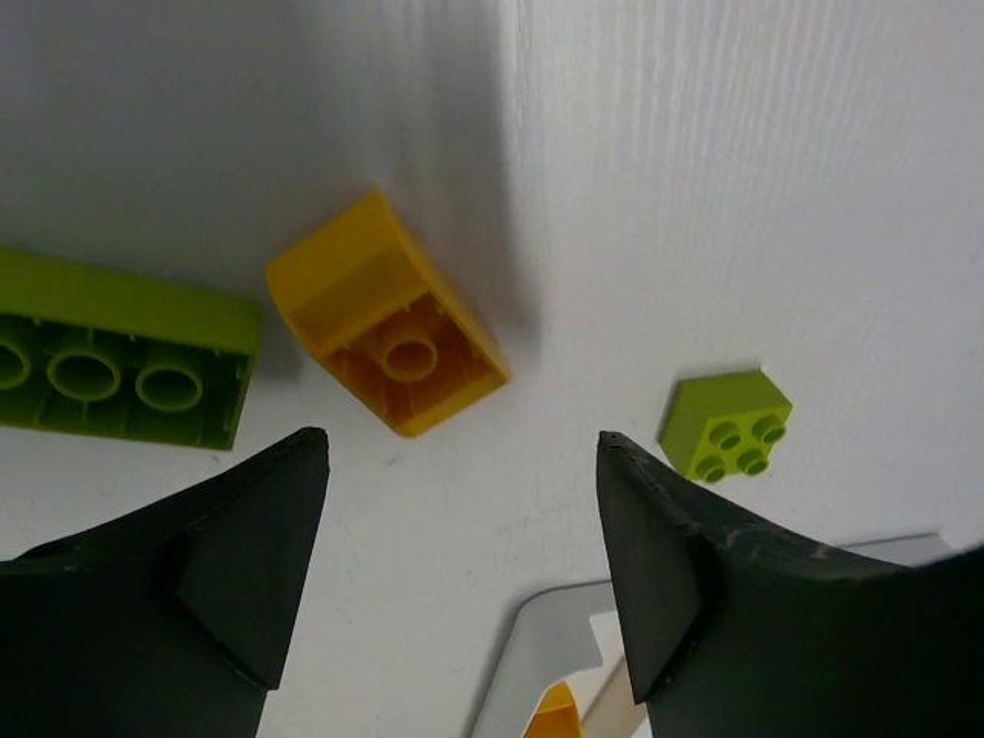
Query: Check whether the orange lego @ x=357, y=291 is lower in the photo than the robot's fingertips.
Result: no
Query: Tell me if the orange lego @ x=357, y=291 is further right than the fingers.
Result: no
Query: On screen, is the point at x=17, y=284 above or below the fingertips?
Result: above
